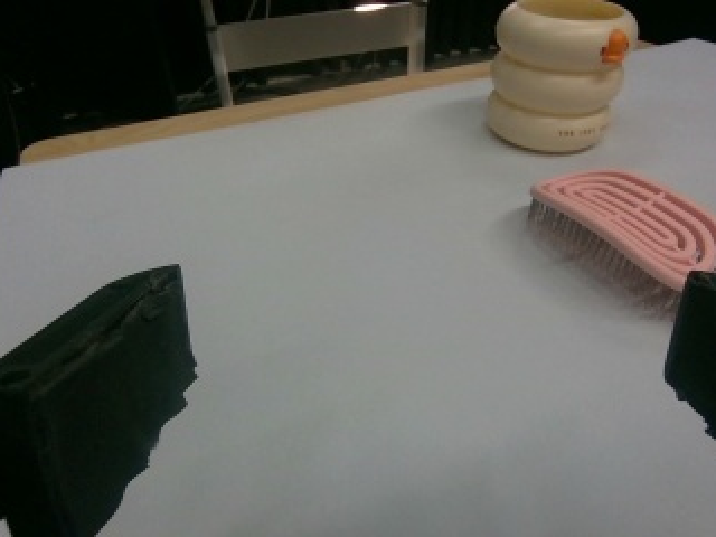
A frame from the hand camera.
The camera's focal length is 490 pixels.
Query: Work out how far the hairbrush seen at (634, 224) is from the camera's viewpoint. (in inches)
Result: Its depth is about 10.0 in.
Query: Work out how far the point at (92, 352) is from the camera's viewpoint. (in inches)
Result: Its depth is about 2.6 in.
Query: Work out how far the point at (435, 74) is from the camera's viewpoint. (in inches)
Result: Its depth is about 23.3 in.
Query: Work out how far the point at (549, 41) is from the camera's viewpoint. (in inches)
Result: Its depth is about 13.2 in.
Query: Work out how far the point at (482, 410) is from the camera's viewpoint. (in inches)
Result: Its depth is about 8.2 in.
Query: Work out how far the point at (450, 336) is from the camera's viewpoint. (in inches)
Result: Its depth is about 9.5 in.
